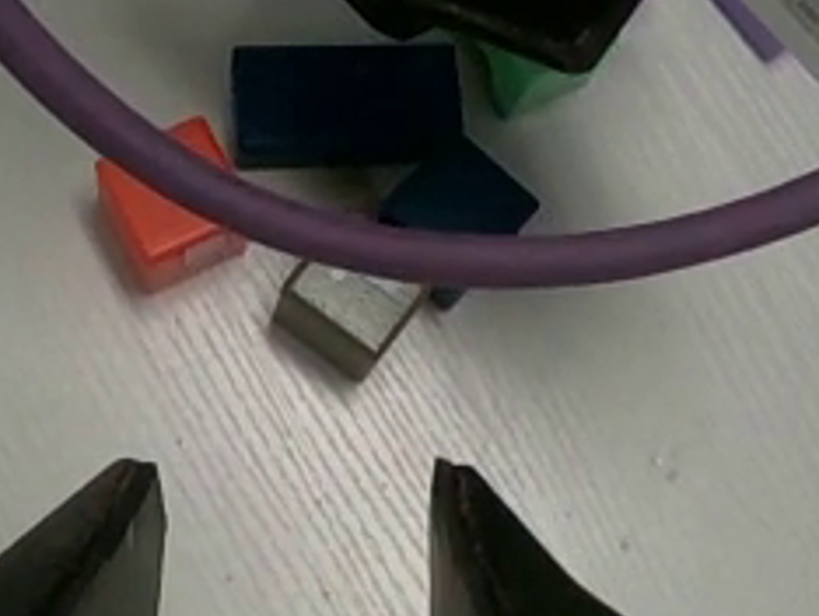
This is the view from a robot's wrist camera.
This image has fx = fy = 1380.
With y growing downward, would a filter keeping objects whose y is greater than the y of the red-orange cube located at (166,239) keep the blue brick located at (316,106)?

No

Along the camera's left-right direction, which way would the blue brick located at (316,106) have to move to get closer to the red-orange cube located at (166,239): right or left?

Left

